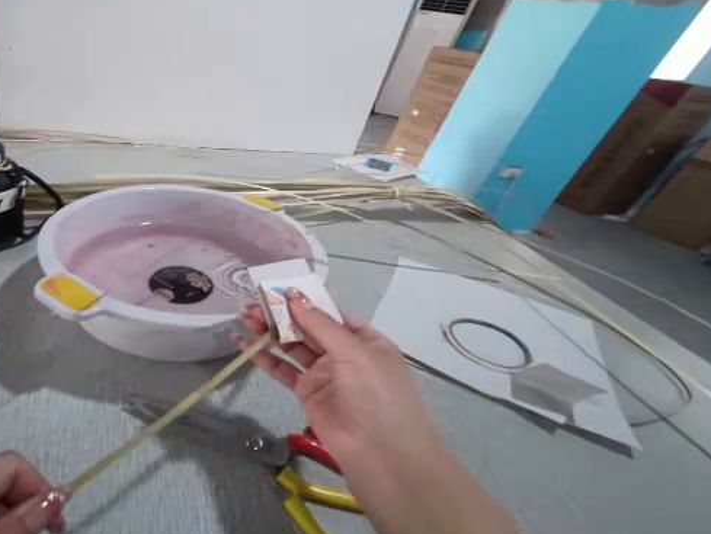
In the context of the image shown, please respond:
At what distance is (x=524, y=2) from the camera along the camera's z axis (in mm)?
2259

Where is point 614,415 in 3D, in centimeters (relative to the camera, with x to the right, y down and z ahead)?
(22.6, 17.0, 58.3)

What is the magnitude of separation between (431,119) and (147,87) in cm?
262.5

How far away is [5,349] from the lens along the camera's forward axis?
37.1 centimetres

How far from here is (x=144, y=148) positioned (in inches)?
33.76

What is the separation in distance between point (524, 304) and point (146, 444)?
0.534m

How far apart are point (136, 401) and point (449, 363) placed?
320 millimetres

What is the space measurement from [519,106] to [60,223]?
258.8 cm

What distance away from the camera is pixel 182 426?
0.381m

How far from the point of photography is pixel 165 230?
56.7 centimetres

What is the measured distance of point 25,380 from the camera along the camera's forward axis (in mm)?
358

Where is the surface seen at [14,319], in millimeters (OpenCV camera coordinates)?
(-323, 77, 398)

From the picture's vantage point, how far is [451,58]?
289.0cm

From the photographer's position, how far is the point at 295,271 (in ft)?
1.120

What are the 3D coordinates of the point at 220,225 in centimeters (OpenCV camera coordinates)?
(-16.3, -6.2, 55.4)

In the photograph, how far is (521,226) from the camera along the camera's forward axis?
137.17 inches

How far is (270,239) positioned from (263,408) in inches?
8.93
